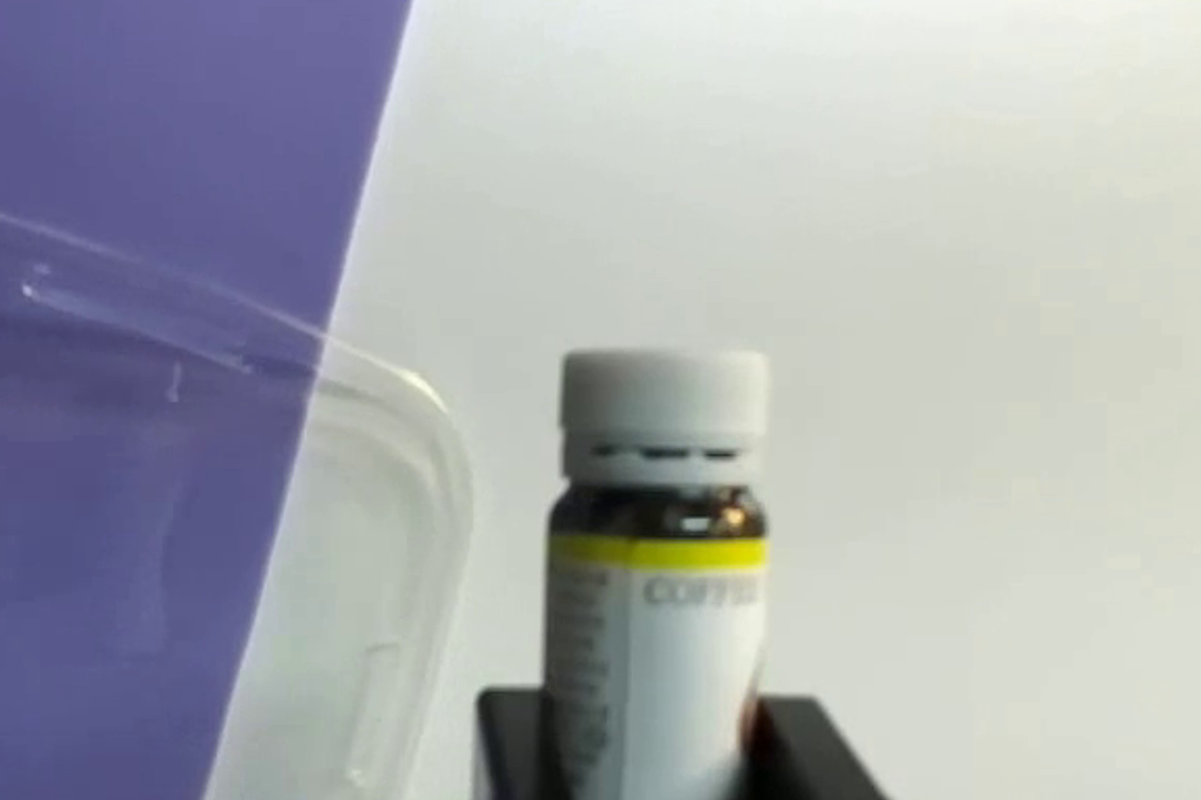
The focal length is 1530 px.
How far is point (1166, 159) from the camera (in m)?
0.293
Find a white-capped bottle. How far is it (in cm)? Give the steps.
Location: (655, 521)
Opposite edges: (544, 697), (756, 706)
Span in the image = √((756 - 544)² + (706 - 697)²) = 212 px
True span ≈ 2.2 cm
Distance = focal length × true span / span in the image = 1530 × 2.2 / 212 = 15.9 cm
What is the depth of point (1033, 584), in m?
0.301
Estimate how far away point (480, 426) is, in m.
0.284
